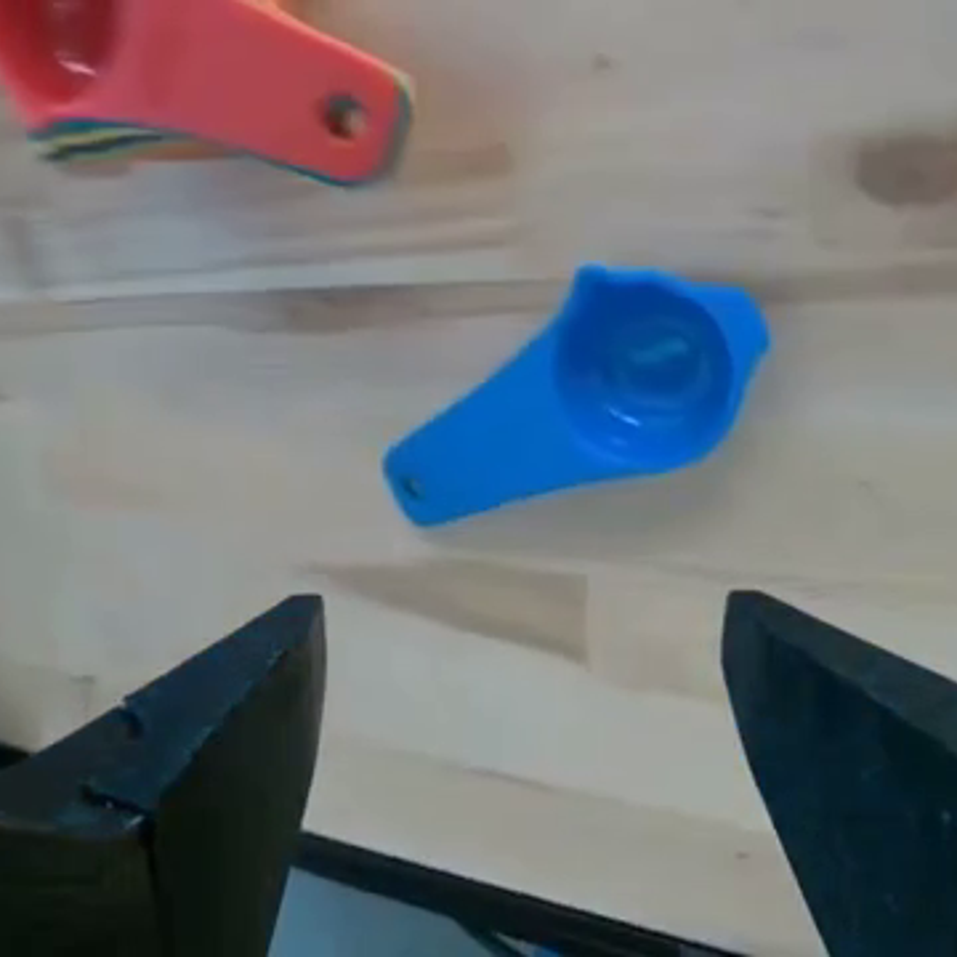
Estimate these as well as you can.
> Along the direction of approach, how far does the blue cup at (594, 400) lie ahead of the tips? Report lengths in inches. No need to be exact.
6 inches
